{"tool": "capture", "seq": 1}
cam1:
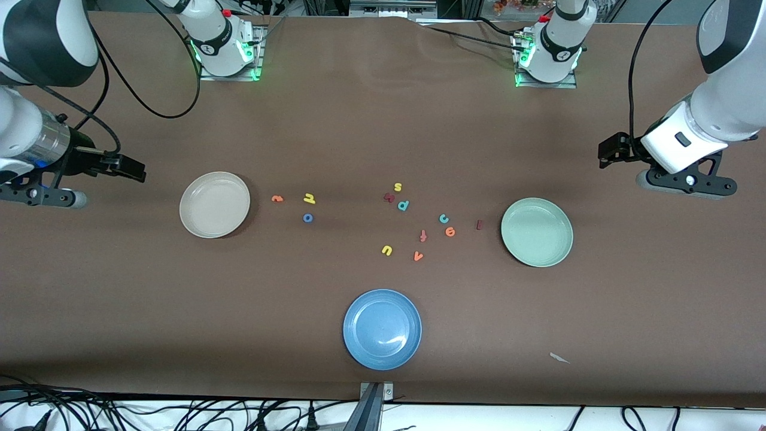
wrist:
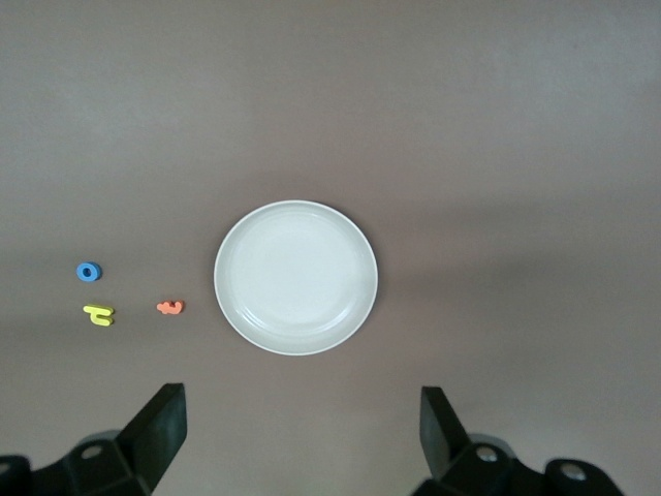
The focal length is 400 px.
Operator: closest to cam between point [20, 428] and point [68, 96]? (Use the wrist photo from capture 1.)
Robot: Point [68, 96], I think.
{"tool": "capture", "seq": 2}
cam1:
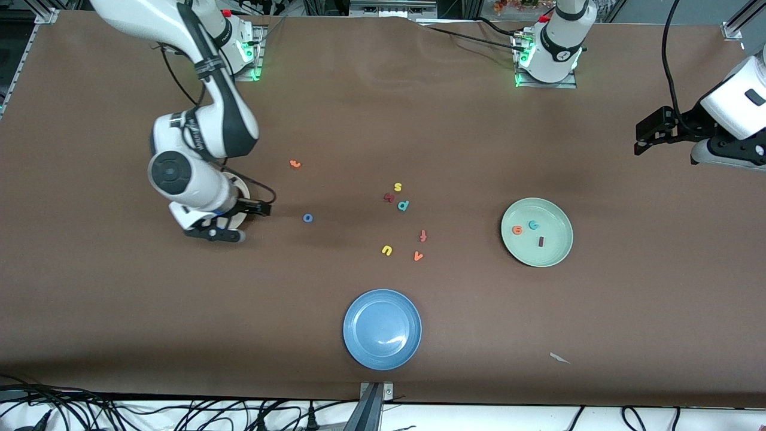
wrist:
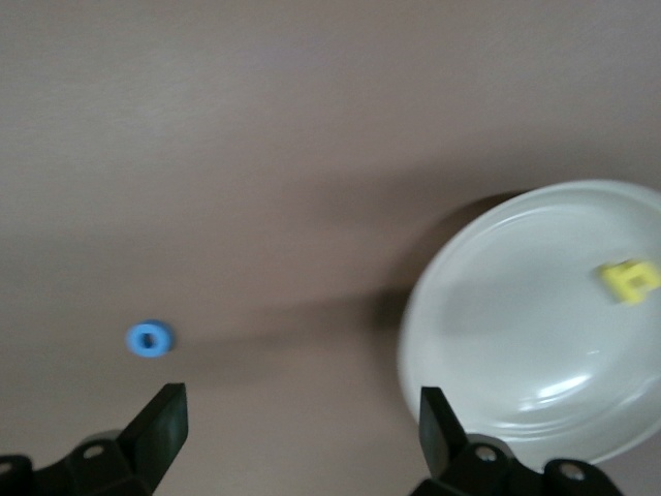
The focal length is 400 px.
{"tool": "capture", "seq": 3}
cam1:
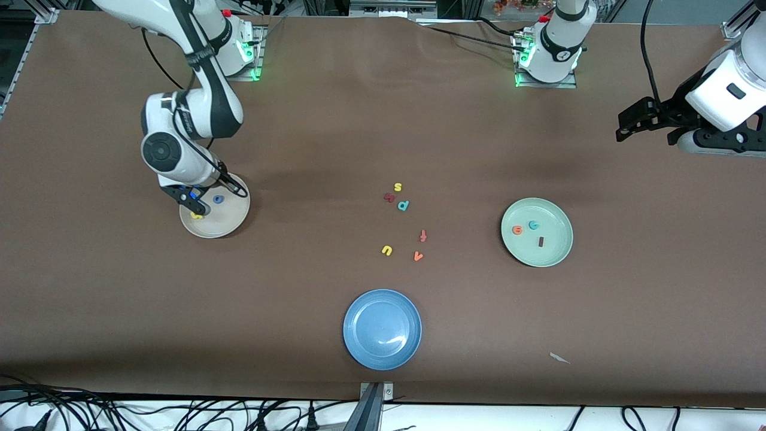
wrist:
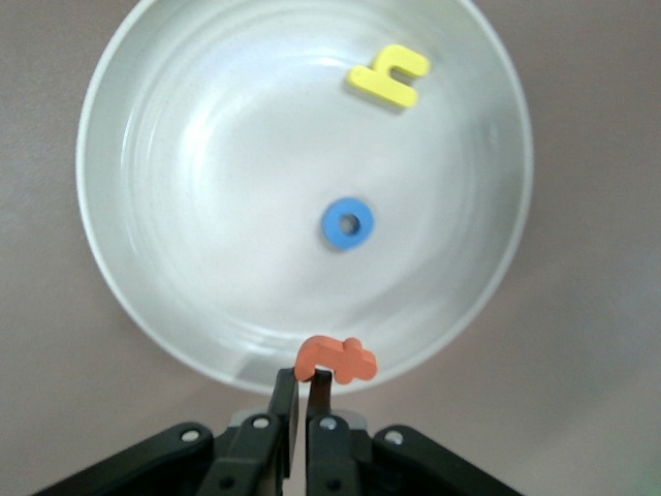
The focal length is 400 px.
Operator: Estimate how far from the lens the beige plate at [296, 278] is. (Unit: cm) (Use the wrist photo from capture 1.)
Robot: It's roughly 50.7 centimetres from the lens.
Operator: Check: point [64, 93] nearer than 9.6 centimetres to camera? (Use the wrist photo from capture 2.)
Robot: no
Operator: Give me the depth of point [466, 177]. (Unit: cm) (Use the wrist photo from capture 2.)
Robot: 24.1 centimetres.
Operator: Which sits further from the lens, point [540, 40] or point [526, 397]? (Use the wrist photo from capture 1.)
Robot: That would be point [526, 397].
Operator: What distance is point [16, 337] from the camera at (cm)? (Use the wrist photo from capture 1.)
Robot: Maybe 51.9 centimetres.
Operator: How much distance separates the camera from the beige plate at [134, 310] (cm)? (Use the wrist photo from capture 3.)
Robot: I'd say 17.1 centimetres.
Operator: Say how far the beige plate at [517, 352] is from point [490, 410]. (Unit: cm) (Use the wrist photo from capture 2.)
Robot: Around 4.7 centimetres.
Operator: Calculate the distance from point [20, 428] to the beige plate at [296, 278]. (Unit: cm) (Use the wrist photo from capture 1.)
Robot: I'd say 44.8 centimetres.
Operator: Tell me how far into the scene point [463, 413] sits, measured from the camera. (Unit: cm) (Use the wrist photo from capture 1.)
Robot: Its depth is about 56.7 centimetres.
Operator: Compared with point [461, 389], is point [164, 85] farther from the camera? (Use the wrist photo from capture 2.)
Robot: no
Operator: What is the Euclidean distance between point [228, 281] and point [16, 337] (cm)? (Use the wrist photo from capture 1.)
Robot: Estimated: 29.7 centimetres.
